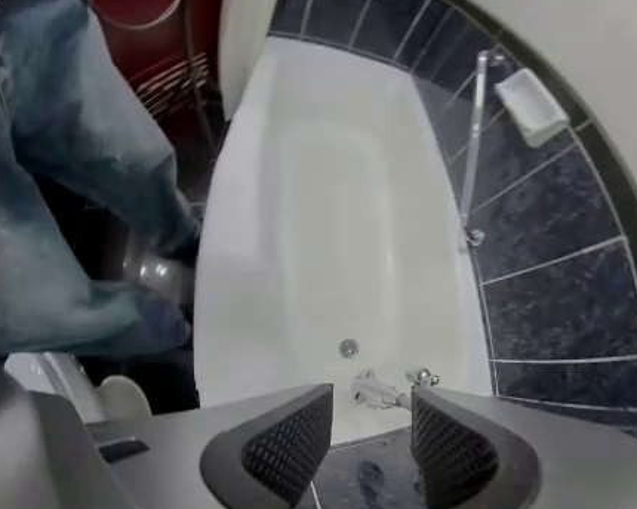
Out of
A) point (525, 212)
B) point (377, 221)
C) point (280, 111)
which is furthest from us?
point (280, 111)

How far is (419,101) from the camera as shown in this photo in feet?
2.84

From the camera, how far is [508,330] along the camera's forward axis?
1.398 feet

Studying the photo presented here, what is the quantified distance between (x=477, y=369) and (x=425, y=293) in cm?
27.4

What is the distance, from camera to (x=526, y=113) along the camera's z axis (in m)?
0.35

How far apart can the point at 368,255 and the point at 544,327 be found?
50.4 centimetres

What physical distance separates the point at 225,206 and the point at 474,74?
887 millimetres

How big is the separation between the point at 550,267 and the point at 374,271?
1.502ft

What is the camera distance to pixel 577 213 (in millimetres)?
270

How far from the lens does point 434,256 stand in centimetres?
61.4

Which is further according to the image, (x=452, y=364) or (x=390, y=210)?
(x=390, y=210)

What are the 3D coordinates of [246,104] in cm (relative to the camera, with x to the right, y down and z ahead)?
(-24.7, -47.6, 66.6)

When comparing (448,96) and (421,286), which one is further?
(448,96)

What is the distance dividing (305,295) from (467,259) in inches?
19.89

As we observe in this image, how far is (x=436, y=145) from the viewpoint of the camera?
76.8 centimetres

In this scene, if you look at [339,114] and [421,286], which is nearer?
[421,286]

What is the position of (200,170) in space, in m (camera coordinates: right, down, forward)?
(-0.865, -0.601, 1.575)

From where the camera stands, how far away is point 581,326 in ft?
0.79

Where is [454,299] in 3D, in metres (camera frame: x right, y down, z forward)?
(0.390, 0.130, 0.560)

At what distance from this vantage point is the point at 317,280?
0.61 m

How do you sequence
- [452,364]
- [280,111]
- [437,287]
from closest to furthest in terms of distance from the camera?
[452,364] → [437,287] → [280,111]

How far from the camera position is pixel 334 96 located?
849mm

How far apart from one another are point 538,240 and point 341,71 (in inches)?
42.33
